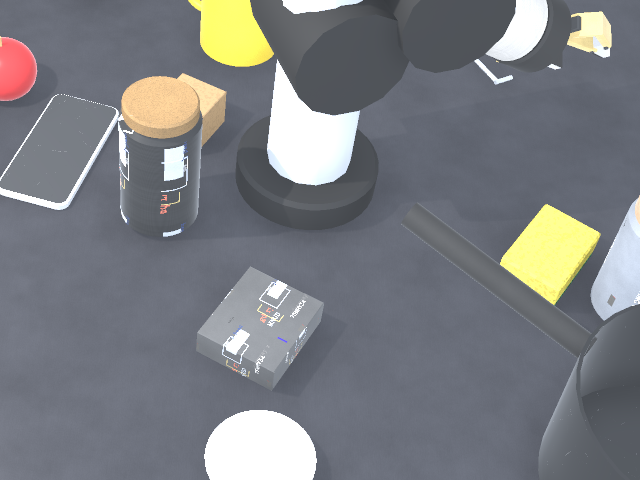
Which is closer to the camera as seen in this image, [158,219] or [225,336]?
[225,336]

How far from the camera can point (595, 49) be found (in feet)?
3.403

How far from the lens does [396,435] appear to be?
885 millimetres

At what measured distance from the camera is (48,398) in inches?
34.24

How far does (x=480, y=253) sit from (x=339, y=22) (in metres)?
0.210

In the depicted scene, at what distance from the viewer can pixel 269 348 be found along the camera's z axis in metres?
0.894

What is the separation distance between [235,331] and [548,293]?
28.4cm

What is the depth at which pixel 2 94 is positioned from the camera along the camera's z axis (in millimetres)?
1062

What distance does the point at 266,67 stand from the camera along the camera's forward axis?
117.1cm

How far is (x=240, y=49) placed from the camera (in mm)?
1150

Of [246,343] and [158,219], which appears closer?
[246,343]

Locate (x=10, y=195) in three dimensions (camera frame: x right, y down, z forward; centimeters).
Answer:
(-28.2, -4.1, 100.2)

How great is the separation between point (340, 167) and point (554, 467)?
0.338 m

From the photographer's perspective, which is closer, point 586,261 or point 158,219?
point 158,219

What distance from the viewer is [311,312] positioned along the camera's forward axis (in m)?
0.924

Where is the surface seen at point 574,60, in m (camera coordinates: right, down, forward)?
(0.288, -0.203, 1.243)

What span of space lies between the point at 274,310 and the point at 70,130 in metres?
0.297
